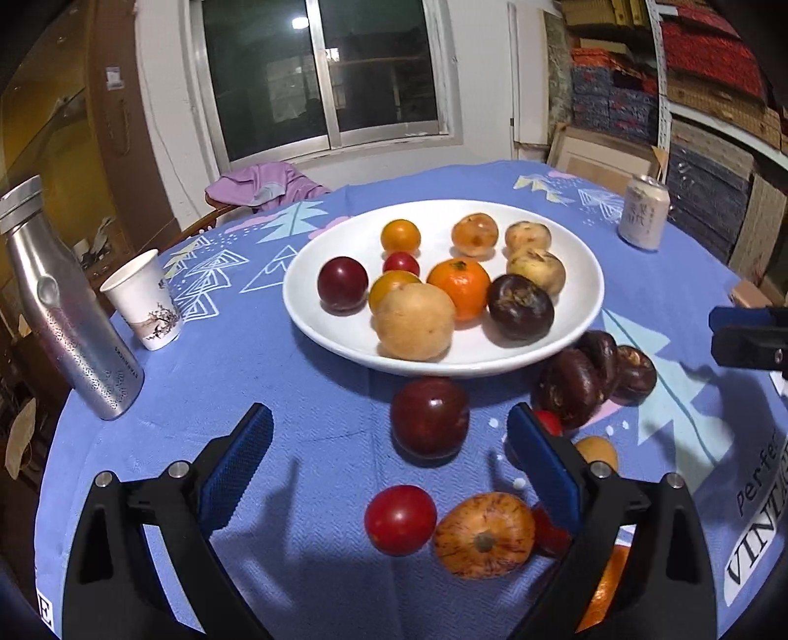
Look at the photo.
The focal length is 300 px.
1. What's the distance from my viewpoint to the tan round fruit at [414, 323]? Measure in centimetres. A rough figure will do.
Around 16 cm.
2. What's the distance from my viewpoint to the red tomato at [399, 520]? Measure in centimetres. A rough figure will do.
Around 10 cm.
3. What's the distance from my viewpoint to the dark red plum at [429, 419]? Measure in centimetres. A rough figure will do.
Around 13 cm.
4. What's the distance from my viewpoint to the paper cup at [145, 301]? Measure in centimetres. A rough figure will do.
Around 21 cm.
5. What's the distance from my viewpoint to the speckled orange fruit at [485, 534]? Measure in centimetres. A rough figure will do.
Around 9 cm.
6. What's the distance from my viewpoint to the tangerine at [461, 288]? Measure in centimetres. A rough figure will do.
Around 18 cm.
